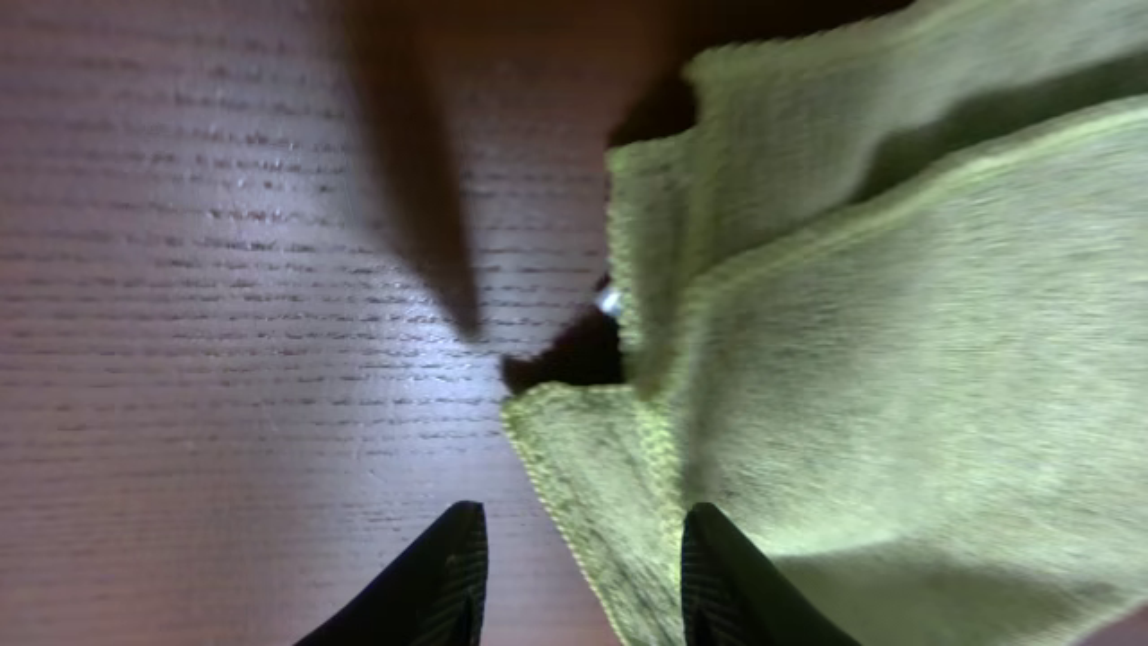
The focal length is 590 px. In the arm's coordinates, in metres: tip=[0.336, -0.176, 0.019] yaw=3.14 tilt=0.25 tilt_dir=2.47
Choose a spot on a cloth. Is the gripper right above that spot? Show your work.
Cloth: pixel (879, 235)
Where the gripper would land: (548, 418)
Error right in the picture ≈ 0.057 m
Error up in the picture ≈ 0.038 m
Picture right, in the arm's axes = (cos(yaw), sin(yaw)) = (cos(3.14), sin(3.14)) = (-1.000, 0.002)
Picture up, in the arm's axes = (-sin(yaw), cos(yaw)) = (-0.002, -1.000)
Move = error right × picture right + error up × picture up = 0.057 × (-1.000, 0.002) + 0.038 × (-0.002, -1.000) = (-0.057, -0.038) m
Goal = tip + move = (0.336, -0.176) + (-0.057, -0.038) = (0.279, -0.214) m
Length of the move = √((-0.057)² + (-0.038)²) = 0.069 m
Lined up (within 0.02 m)? 0.069 ≥ 0.02, so no
